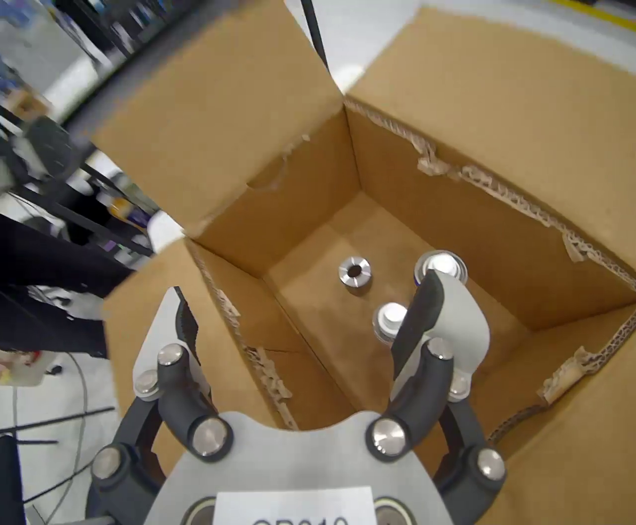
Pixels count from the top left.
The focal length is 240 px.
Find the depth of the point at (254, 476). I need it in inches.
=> approx. 2.0 in
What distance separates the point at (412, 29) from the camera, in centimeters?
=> approx. 24.3 cm
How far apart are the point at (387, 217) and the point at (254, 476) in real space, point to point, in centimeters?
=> approx. 34.6 cm
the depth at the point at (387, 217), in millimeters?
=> approx. 355 mm
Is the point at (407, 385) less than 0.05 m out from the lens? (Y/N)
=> N
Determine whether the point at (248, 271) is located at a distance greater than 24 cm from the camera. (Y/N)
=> Y
